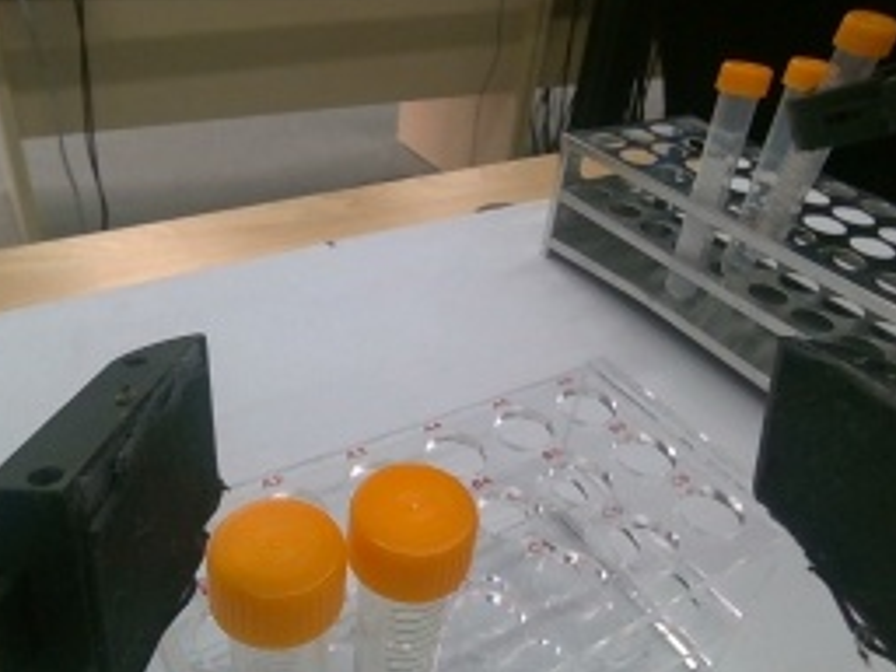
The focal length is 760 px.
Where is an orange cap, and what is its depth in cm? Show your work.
Position in the image: (278, 554)
Edge pixels: (276, 498), (276, 649)
Apparent span = 649 − 498 = 151 px
Real span ≈ 2.2 cm
Depth = focal length × real span ÷ apparent span = 760 × 2.2 ÷ 151 = 11.1 cm
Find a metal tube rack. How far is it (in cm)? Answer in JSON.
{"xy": [876, 278], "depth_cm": 30.4}
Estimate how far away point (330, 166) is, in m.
2.260
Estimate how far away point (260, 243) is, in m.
0.477
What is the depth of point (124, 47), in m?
1.377
